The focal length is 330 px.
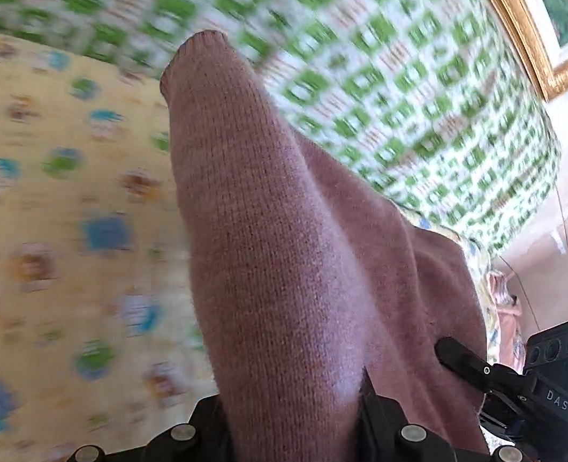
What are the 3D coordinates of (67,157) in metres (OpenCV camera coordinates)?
(-0.159, -0.061, 0.204)

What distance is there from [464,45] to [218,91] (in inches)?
13.72

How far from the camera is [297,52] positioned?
275 millimetres

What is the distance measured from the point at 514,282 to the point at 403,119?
214.1cm

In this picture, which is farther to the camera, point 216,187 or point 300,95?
point 300,95

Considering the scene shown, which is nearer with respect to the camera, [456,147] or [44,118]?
[44,118]

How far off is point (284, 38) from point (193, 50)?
164mm

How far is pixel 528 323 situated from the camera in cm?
174.9

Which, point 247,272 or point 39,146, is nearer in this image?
point 247,272

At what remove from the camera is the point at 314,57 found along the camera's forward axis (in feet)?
0.926

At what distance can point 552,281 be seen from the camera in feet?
5.437

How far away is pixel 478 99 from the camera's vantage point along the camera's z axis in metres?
0.392

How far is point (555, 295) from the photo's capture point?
63.71 inches

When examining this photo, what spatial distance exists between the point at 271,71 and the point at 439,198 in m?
0.381

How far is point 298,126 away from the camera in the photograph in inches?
13.87

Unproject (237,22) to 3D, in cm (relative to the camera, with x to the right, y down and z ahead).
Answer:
(-4.0, -17.9, 24.0)

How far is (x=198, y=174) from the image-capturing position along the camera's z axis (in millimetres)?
96
